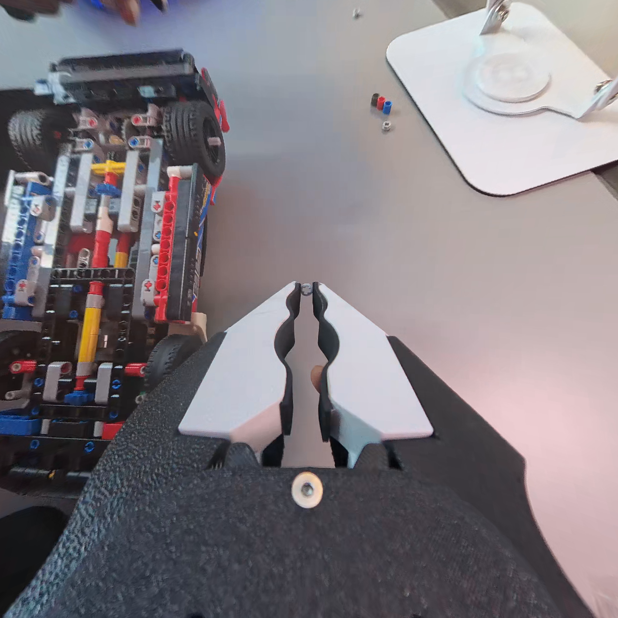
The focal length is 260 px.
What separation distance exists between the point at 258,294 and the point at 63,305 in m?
0.120

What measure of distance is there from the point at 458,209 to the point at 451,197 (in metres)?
0.013

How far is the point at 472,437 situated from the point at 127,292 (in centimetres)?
17.9

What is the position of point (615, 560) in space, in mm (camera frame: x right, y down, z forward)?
(167, 137, 141)

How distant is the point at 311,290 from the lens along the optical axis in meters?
0.146

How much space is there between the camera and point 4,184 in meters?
0.262

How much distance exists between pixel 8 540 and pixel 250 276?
219 mm

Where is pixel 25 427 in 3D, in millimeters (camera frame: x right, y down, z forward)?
(-154, 64, 141)

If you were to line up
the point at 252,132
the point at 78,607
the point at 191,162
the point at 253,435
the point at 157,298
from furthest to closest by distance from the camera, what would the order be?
the point at 252,132 → the point at 191,162 → the point at 157,298 → the point at 253,435 → the point at 78,607

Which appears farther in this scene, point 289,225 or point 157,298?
point 289,225

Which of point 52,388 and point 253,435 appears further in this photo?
point 52,388

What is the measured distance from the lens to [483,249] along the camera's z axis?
205mm

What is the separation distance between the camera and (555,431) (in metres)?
0.163

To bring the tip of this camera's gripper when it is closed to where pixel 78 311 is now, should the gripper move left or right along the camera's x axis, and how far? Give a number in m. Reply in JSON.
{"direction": "left", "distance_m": 0.140}

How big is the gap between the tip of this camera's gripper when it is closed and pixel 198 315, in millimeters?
74

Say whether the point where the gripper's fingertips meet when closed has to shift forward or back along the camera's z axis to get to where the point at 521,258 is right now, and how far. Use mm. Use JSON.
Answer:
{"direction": "forward", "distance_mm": 47}

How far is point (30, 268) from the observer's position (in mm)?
160

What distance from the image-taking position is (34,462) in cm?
14.0

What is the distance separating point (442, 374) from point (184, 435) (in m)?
0.170

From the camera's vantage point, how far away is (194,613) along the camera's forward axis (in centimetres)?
3.7

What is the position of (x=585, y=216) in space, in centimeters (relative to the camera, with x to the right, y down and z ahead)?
(21.9, -7.4, 20.6)

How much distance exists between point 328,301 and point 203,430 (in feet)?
0.229

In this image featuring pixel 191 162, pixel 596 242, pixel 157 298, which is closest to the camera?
pixel 157 298

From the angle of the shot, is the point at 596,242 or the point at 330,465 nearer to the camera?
the point at 330,465

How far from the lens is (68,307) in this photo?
0.155 m

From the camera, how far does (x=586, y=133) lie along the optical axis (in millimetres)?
224

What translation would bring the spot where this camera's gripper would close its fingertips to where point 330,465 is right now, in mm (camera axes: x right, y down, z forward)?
(14, 116, 16)
